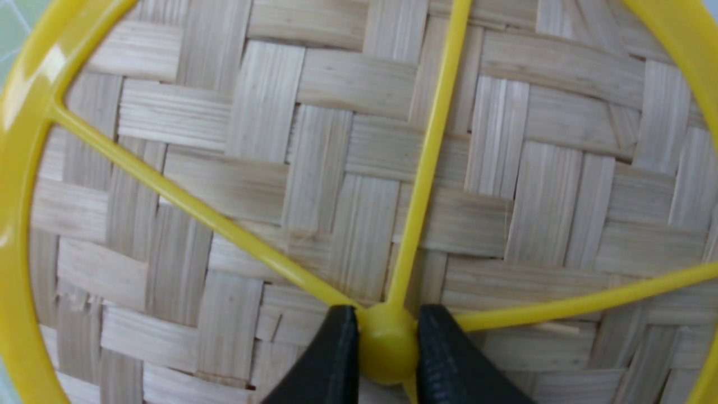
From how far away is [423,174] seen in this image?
0.12 metres

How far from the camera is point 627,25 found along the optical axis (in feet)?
0.41

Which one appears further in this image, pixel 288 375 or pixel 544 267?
pixel 544 267

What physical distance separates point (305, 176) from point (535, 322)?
0.07 metres

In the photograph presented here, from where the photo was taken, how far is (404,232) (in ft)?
0.41

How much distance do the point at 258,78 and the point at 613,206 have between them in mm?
93

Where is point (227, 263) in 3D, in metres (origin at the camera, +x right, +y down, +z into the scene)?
(-0.035, 0.013, 0.126)

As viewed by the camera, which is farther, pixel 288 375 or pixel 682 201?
pixel 682 201

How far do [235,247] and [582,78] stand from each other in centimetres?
9.4

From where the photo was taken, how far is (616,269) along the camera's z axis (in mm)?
127

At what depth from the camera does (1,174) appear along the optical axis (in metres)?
0.13

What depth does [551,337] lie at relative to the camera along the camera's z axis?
12.5 centimetres

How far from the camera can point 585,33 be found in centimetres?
12.3

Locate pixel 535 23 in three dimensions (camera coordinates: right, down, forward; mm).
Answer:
(40, -45, 123)

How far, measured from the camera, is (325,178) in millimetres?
126

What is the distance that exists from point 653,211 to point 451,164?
0.05 metres

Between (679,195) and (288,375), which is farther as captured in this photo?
(679,195)

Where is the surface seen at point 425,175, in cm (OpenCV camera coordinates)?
(1.4, -0.9, 12.5)

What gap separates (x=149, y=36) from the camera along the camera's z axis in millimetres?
129

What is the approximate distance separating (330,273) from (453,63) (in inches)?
2.33

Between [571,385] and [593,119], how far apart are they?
0.07m
